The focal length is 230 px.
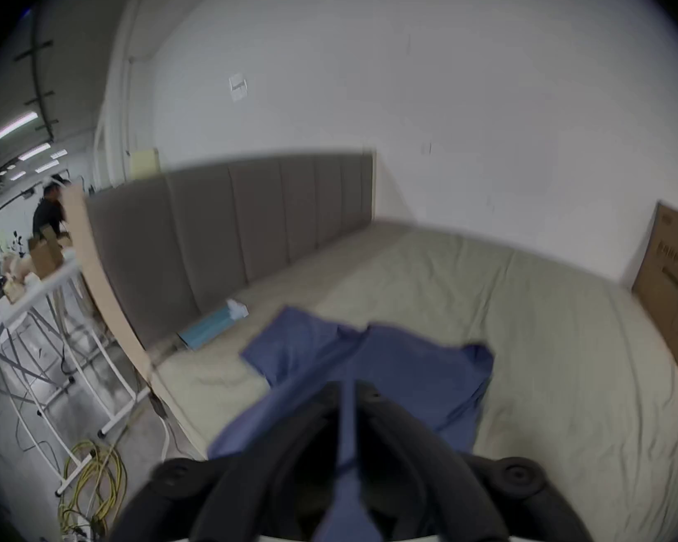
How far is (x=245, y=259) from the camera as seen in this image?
0.58m

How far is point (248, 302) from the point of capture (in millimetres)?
541

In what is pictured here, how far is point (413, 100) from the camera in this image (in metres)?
0.89

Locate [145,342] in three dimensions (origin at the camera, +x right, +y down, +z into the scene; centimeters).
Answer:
(-41.1, 14.3, 37.2)

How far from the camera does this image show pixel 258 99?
1300 millimetres

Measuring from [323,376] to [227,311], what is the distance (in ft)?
0.95

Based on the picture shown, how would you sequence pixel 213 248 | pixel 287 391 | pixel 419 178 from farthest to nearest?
pixel 419 178 → pixel 213 248 → pixel 287 391

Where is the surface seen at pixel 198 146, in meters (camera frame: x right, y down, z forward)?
(-1.375, -1.243, 1.851)

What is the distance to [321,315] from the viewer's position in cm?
49.0

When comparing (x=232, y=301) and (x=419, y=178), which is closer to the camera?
(x=232, y=301)

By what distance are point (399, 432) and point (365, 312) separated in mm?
439

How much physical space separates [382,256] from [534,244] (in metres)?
0.76

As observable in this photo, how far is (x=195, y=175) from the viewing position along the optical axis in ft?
1.34

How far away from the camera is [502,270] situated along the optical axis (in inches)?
26.44

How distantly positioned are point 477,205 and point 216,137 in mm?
2042

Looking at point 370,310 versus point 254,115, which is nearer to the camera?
point 370,310

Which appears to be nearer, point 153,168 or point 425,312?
point 425,312

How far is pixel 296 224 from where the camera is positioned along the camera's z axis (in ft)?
2.36

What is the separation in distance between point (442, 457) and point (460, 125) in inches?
45.97

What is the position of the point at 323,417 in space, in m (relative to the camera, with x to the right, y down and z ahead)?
(-0.006, 0.054, 0.075)

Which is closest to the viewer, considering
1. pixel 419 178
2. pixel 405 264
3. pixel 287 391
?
pixel 287 391

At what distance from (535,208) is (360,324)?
0.97 m

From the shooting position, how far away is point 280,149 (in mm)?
1392
